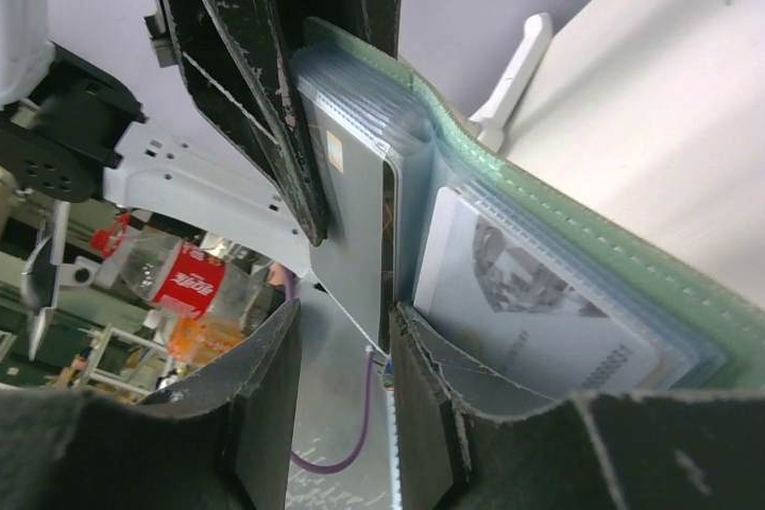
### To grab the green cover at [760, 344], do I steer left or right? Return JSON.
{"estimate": "right"}

